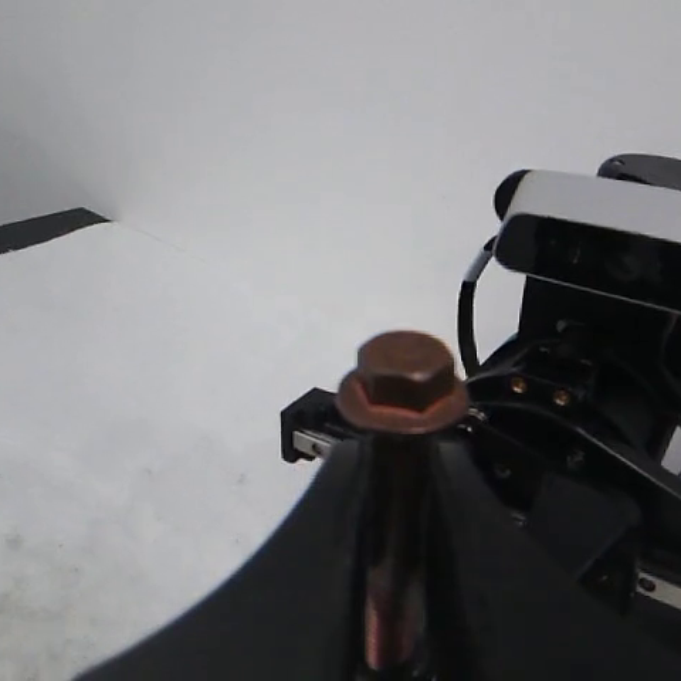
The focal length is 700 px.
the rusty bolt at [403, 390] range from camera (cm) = 9.8
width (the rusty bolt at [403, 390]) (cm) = 1.8
